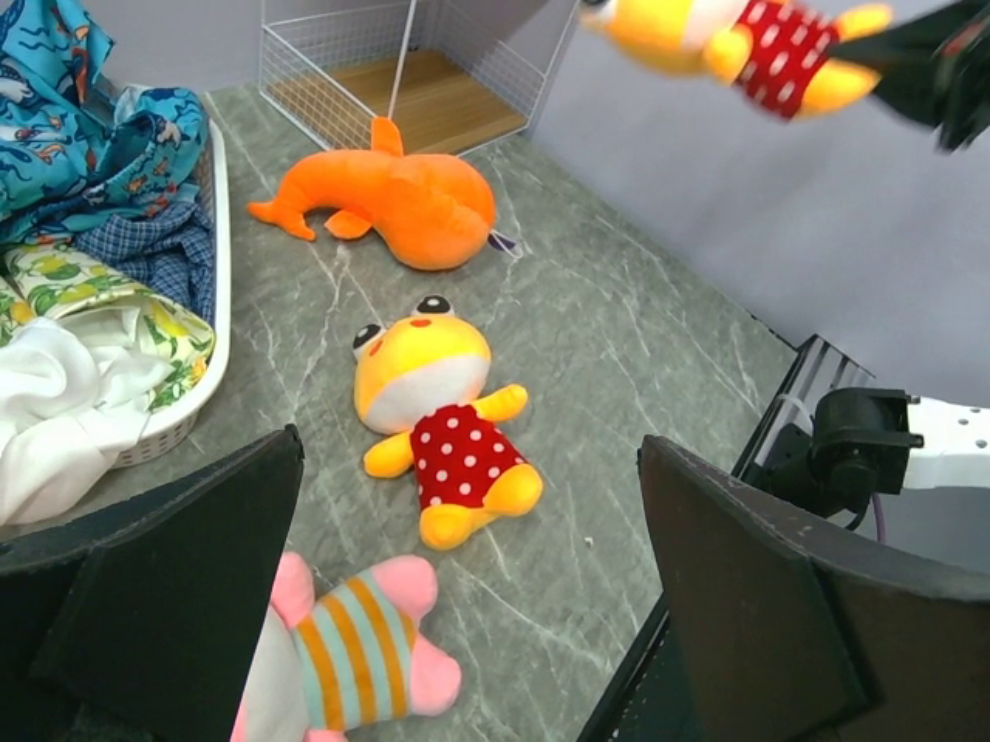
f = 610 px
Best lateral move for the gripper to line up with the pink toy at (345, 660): left.
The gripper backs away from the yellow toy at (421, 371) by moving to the right.
